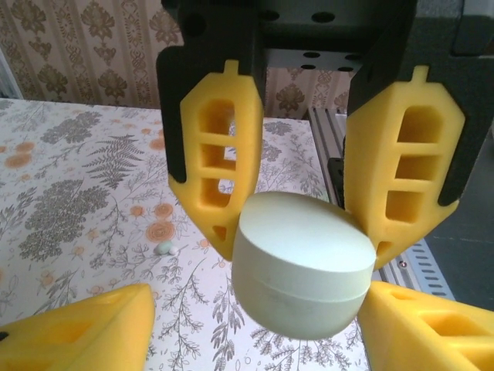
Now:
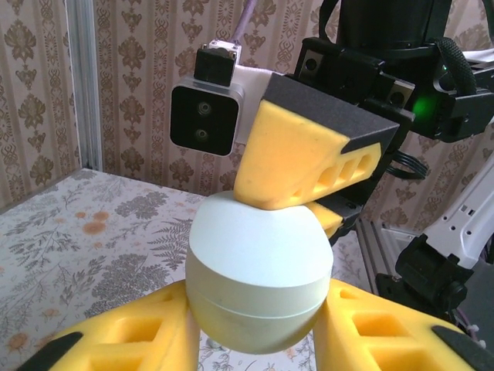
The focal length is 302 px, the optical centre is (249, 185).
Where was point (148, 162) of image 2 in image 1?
[73, 80]
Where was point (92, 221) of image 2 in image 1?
[15, 154]
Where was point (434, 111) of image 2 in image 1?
moved
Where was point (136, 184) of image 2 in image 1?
[62, 107]
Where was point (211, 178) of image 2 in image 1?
[148, 88]
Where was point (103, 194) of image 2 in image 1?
[24, 123]
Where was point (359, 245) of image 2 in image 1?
[312, 133]
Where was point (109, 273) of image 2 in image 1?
[42, 203]
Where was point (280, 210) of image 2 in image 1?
moved
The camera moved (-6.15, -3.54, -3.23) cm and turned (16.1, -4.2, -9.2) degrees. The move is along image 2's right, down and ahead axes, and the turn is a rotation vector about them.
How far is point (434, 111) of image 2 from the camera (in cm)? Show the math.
In image 1: it moved, so can't triangulate
Estimated depth ≈ 21.7 cm
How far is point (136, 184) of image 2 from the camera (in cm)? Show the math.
In image 1: (62, 107)
Lens distortion: small
Corrected for the turn = (62, 107) rotated by (-16.1, 4.2, 9.2) degrees = (105, 170)
Disparity in x = 105 - 136 = -31 px
Pixels from centre = 105 - 249 = -144 px
Depth = (focal length · move right - pixels from centre · move ahead) / disparity = (302 · (-6.15) - (-144) · (-3.23)) / (-31) = (-1857.3 - 465.12) / (-31) = -2322.42 / (-31) = 74.9 cm
